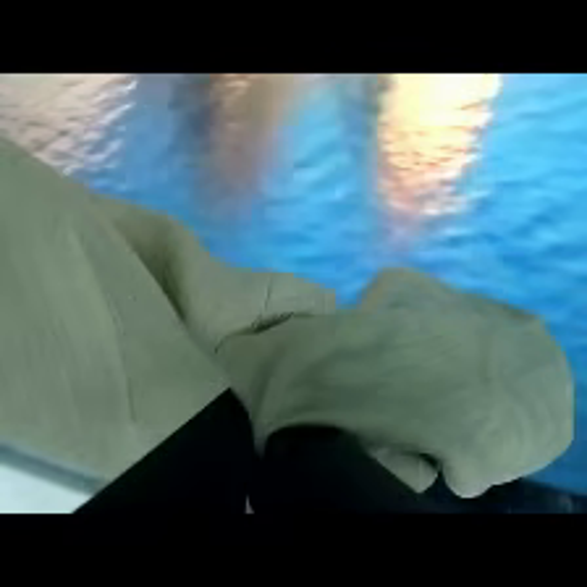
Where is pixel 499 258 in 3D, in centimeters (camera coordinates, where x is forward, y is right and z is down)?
(36.4, 14.8, -4.1)

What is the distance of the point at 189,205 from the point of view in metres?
0.437

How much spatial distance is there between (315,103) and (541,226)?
0.521 ft

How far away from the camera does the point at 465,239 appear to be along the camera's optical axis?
36.9 cm

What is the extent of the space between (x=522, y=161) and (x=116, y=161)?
281mm

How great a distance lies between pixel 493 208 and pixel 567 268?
5.5 cm

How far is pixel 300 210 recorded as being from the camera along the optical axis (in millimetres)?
406

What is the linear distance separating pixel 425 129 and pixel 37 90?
0.977ft

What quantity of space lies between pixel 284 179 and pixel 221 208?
5.1cm

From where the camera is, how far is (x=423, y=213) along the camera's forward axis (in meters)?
0.376

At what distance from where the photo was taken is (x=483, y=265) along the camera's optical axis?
1.206 ft

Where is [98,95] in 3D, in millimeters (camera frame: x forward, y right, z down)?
(450, -117, -172)

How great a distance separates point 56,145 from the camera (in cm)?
46.8

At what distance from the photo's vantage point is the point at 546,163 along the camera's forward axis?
346 mm

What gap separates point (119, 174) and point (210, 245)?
0.302 ft

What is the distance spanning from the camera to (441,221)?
0.372 metres

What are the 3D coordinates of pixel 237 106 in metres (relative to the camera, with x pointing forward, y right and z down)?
(0.412, -0.012, -0.151)

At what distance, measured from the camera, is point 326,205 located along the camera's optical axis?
0.398m
